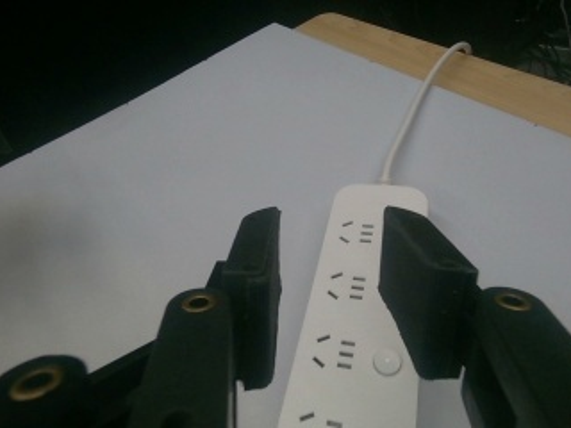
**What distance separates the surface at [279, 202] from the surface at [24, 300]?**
Somewhere around 22.6 cm.

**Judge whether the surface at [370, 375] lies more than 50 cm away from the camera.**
No

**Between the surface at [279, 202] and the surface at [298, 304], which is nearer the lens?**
Going with the surface at [298, 304].

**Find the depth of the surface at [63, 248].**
It's roughly 35.0 cm from the lens.

